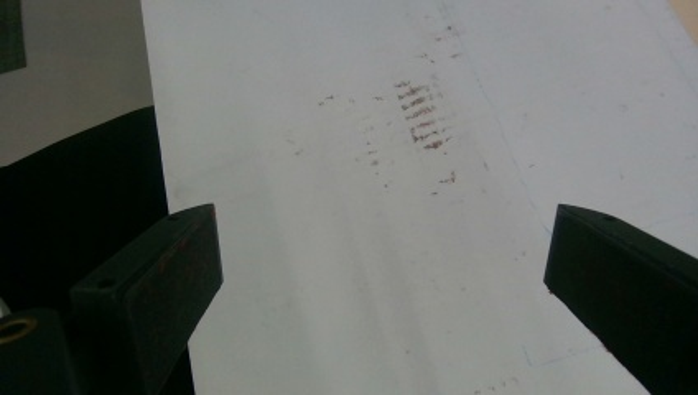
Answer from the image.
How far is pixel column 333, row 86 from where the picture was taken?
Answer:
Somewhere near 33.7 cm.
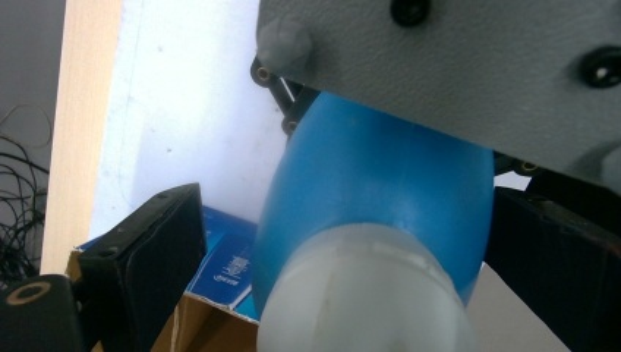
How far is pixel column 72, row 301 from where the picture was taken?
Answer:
Somewhere near 6.7 cm.
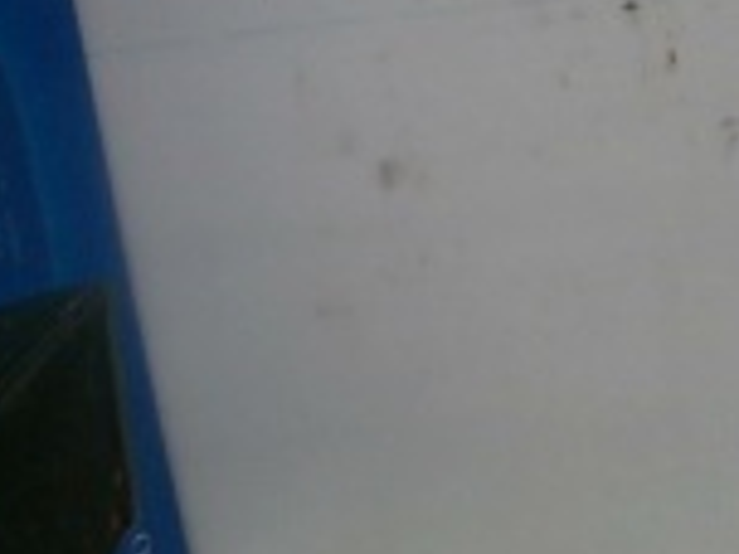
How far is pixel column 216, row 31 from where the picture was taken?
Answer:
Somewhere near 28.4 cm.
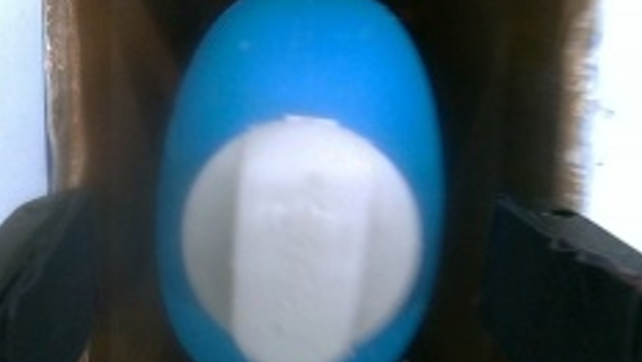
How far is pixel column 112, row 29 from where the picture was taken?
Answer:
Somewhere near 11.8 cm.
